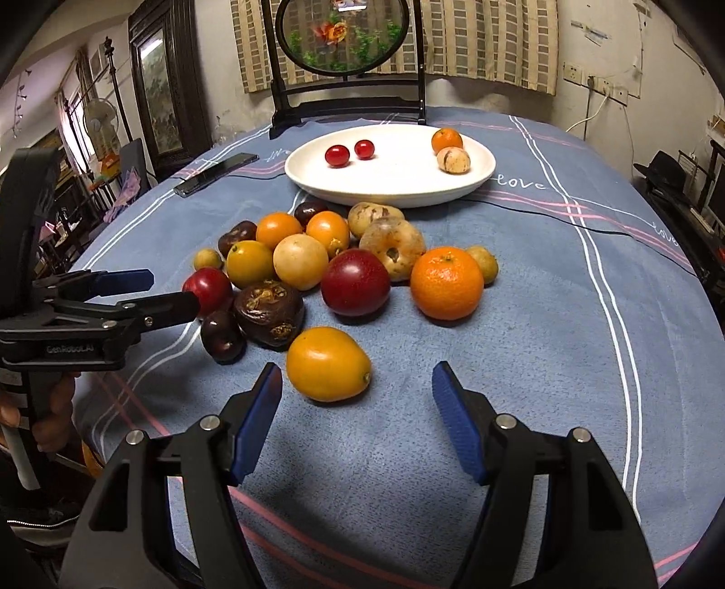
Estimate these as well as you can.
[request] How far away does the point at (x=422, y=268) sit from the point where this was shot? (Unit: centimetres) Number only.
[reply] 15.8
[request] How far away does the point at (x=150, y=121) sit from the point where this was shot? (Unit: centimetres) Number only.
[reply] 117.7
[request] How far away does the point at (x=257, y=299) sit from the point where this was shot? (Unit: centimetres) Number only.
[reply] 16.0
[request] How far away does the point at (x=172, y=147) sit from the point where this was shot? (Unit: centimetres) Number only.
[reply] 130.0
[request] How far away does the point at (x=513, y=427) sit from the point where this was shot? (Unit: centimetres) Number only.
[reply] 6.7
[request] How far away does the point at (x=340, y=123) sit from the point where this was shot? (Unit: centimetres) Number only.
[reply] 53.2
